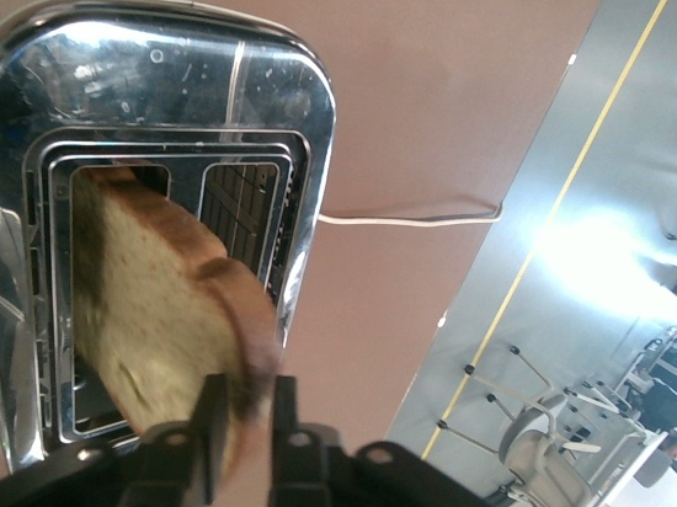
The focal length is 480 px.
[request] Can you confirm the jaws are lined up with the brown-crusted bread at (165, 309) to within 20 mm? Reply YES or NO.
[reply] NO
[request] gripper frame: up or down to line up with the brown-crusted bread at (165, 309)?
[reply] up
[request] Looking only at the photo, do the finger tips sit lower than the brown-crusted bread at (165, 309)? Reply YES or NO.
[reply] YES
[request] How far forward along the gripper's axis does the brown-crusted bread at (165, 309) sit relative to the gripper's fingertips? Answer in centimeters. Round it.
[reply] 1
